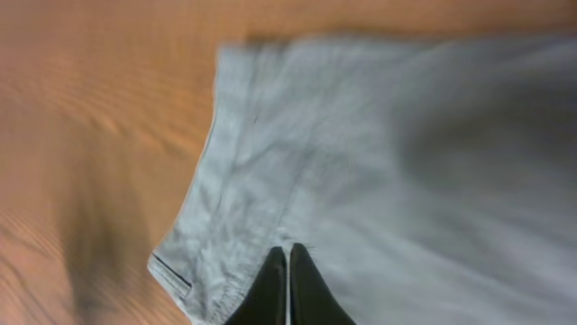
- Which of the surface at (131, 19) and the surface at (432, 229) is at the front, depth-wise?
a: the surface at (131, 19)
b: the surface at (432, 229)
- b: the surface at (432, 229)
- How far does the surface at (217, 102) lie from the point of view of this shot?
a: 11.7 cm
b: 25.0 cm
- b: 25.0 cm
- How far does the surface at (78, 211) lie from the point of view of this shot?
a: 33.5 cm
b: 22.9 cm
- a: 33.5 cm
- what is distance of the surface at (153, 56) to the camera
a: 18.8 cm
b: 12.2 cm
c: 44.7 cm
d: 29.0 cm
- d: 29.0 cm
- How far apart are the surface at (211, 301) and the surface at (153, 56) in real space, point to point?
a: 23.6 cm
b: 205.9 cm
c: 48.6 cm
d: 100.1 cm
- a: 23.6 cm
